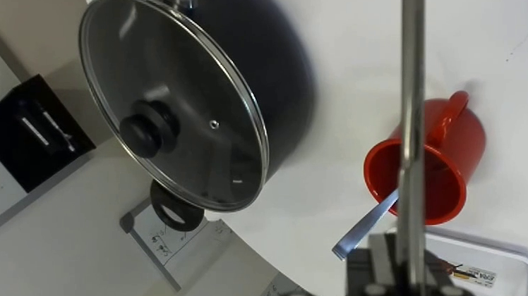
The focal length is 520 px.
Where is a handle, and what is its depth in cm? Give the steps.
Pixel: (178, 213)
Edge pixels: (149, 196), (198, 226)
Size in pixels = √((198 - 149)² + (226 - 196)²) = 57 px
Real size ≈ 7.4 cm
Depth = focal length × real size / size in pixels = 520 × 7.4 / 57 = 67.5 cm
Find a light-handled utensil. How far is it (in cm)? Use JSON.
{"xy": [378, 211], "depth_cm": 46.9}
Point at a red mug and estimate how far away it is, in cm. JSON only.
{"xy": [454, 130], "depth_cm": 42.6}
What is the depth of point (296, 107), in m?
0.51
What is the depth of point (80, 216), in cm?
130.2
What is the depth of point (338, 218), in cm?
64.8
